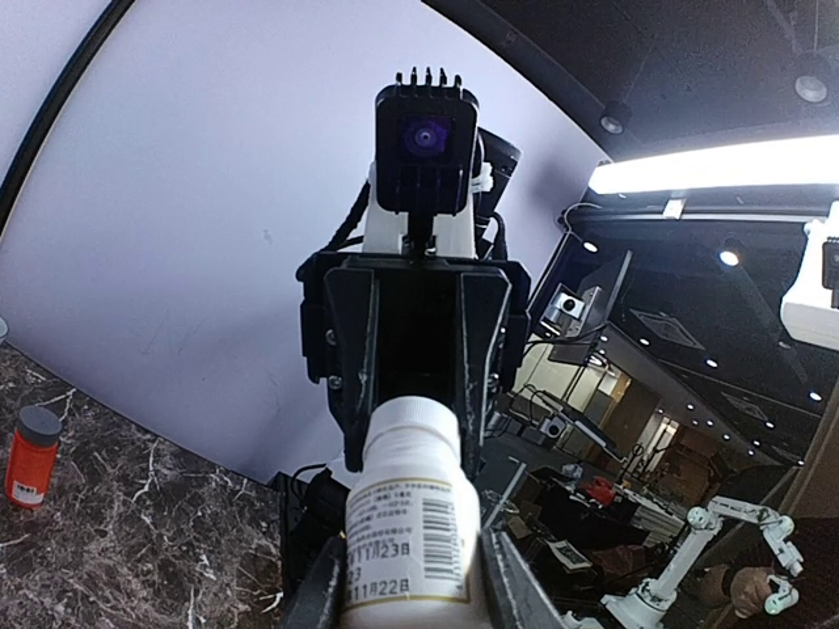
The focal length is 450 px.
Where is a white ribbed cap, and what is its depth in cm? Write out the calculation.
Location: (409, 412)
Edges: (369, 426), (457, 429)
Apparent span = sqrt((457 - 369)**2 + (429 - 426)**2) = 88 px
True span ~ 2.4 cm
Distance from the camera = focal length * true span / apparent span = 450 * 2.4 / 88 = 12.3 cm
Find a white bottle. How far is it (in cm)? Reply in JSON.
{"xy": [412, 503], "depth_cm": 9.0}
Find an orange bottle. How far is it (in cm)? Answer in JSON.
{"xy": [39, 468], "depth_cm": 34.2}
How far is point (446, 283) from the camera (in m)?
0.183
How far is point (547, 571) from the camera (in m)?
2.674
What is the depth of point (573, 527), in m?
3.208
